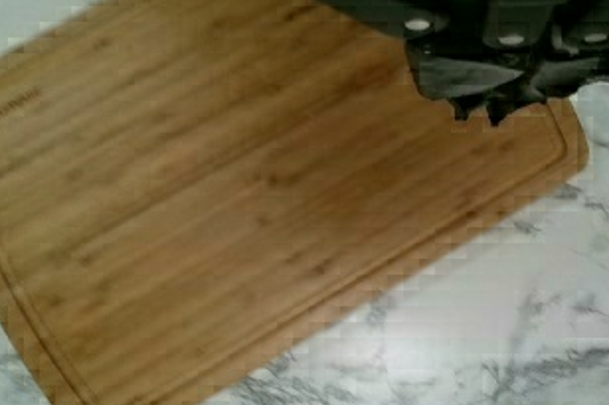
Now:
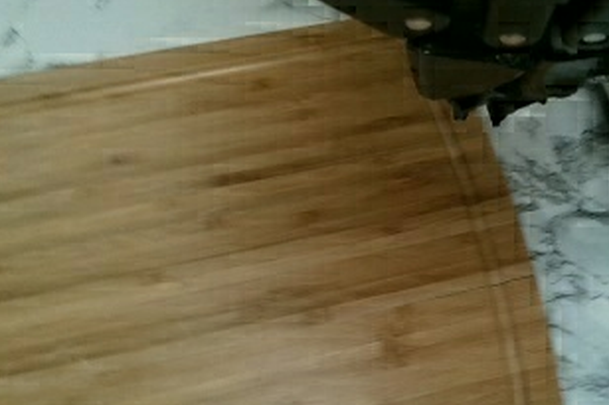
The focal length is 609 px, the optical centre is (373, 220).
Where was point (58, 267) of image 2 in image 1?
[208, 100]
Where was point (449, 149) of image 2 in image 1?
out of view
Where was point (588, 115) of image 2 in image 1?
out of view
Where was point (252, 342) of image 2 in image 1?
[349, 107]
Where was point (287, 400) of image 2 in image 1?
[384, 133]
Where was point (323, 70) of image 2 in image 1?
out of view
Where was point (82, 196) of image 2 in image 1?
[202, 51]
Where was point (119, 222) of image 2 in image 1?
[234, 60]
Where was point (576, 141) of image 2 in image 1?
out of view
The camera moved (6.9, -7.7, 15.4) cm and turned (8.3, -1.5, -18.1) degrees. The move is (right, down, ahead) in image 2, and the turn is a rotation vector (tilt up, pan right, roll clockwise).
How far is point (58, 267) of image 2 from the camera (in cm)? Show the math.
Same point in image 1: (208, 100)
Lens distortion: small
Without the rotation = (208, 100) rotated by (-8.3, 1.5, 18.1) degrees = (259, 147)
Shift in x = 259 - 58 = 201 px
Pixels from centre = 259 - 373 = -114 px
Depth = (focal length × move right - pixels from centre × move ahead) / shift = (609 × 6.9 - (-114) × 15.4) / 201 = (4202.1 - (-1755.6)) / 201 = 5957.7 / 201 = 29.6 cm
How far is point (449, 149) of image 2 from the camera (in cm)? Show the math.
Same point in image 1: out of view, so can't triangulate
Estimated depth ≈ 33.1 cm
